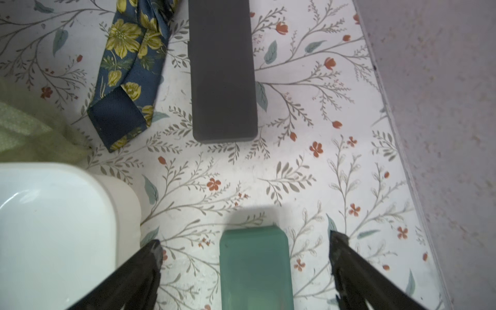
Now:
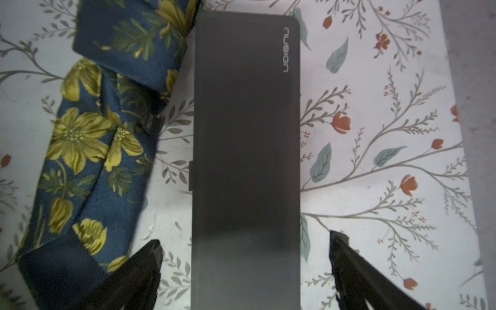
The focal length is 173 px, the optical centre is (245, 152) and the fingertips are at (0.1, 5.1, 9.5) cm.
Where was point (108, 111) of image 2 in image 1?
[141, 15]
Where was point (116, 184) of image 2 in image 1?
[145, 64]
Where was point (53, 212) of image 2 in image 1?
[110, 77]
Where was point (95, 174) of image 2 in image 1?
[132, 58]
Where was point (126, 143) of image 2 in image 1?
[150, 42]
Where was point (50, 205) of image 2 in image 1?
[107, 75]
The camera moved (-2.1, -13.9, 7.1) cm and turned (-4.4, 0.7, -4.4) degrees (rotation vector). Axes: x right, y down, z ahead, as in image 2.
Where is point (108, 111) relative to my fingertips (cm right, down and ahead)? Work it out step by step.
Match in image 1: (141, 15)
Lens distortion: small, but non-square pixels can throw off triangulation
Estimated depth ≈ 10.4 cm
Right of the camera ≈ -8.3 cm
Down from the camera ≈ -2.3 cm
From the fingertips = (right, down, depth) - fingertips = (-8.3, -2.3, 10.4) - (0.1, 5.1, 9.5) = (-8.4, -7.4, 0.9) cm
Between the fingers? no
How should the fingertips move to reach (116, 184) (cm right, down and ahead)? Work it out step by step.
Match in image 1: (145, 64)
Lens distortion: small, but non-square pixels can throw off triangulation
Estimated depth ≈ 11.9 cm
Right of the camera = (x - centre x) · depth / focal length = (116 - 245) · 11.9 / 173 = -8.9 cm
Down from the camera = (y - centre y) · depth / focal length = (184 - 152) · 11.9 / 173 = 2.2 cm
From the fingertips = (right, down, depth) - fingertips = (-8.9, 2.2, 11.9) - (0.1, 5.1, 9.5) = (-9.0, -2.9, 2.4) cm
Between the fingers? no
